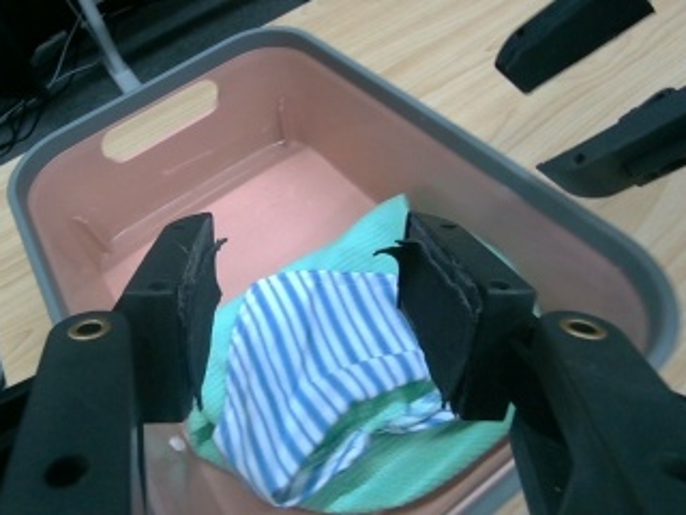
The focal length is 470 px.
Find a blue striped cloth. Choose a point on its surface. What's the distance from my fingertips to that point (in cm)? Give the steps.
Where the fingertips would meet: at (318, 266), depth ≈ 11.2 cm
Blue striped cloth: at (324, 350), depth ≈ 23.0 cm
Forward = object depth − fingertip depth = 23.0 − 11.2 = 11.8 cm
Right of the fingertips ≈ 1.4 cm
Down from the fingertips ≈ 4.4 cm
Total distance = √(forward² + right² + down²) = √(11.8² + 1.4² + 4.4²) = 12.7 cm
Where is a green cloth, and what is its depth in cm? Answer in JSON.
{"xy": [410, 462], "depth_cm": 20.8}
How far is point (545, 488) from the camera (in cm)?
6.8
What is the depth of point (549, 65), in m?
0.152
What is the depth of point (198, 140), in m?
0.317
